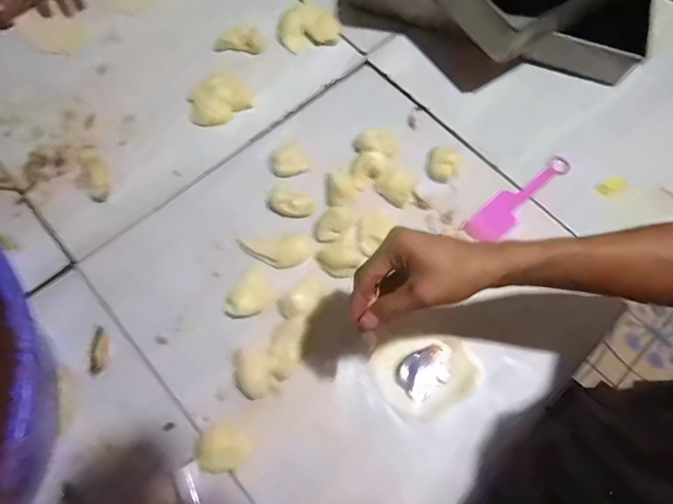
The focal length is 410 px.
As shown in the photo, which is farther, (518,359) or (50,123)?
(50,123)

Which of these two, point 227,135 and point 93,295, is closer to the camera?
point 93,295

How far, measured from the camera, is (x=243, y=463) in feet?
1.39

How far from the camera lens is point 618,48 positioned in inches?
22.68

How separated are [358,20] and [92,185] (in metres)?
0.48

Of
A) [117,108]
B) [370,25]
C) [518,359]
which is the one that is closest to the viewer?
[518,359]

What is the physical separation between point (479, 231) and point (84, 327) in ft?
1.60

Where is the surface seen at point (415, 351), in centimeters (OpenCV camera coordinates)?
(9.1, 11.4, 47.2)

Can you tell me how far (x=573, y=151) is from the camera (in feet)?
2.19

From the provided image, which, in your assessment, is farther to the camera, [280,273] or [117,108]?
[117,108]

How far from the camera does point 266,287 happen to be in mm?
486

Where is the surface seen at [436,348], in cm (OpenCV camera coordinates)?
(11.6, 11.2, 47.3)

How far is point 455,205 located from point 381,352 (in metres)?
0.22

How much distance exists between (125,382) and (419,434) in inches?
12.71

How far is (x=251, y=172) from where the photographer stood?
1.783 ft

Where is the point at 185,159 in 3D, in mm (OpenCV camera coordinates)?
(-205, -126, 554)

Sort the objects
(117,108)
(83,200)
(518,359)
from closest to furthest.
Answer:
(518,359) < (83,200) < (117,108)

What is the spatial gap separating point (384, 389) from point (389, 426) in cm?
3.8

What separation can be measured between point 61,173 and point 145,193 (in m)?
0.11

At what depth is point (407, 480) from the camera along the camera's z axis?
1.388ft

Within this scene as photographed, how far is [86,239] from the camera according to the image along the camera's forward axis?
1.648ft

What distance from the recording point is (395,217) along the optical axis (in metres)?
0.53

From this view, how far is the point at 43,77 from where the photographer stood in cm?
58.8
